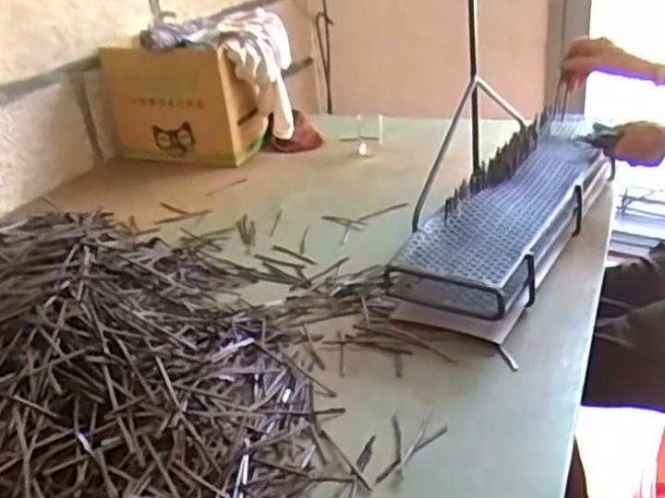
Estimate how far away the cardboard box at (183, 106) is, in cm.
145.7
